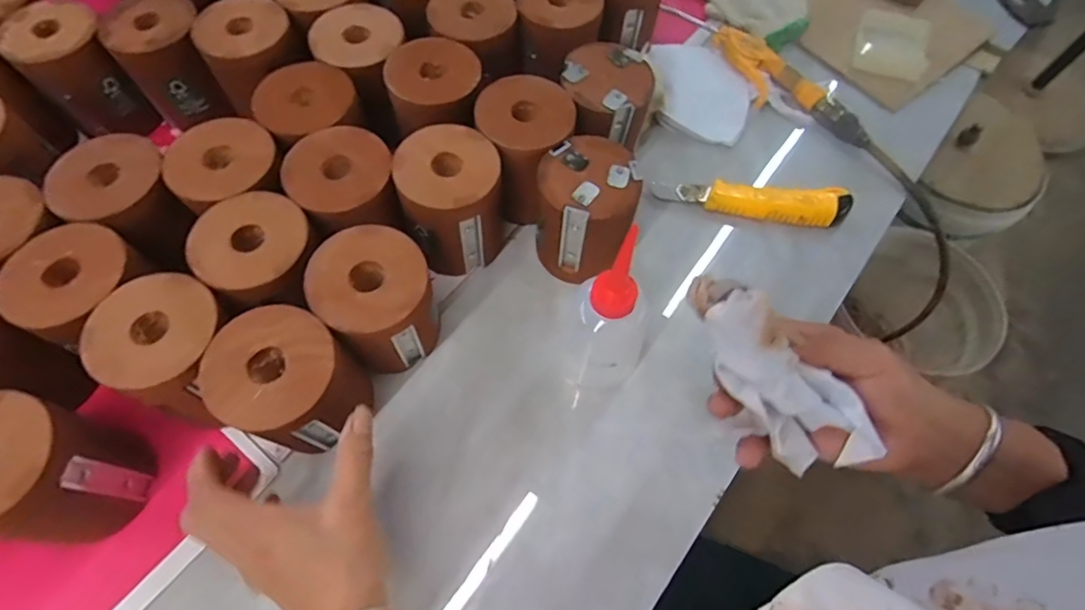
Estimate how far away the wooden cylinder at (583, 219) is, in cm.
44.5
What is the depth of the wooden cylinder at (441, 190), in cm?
44.2
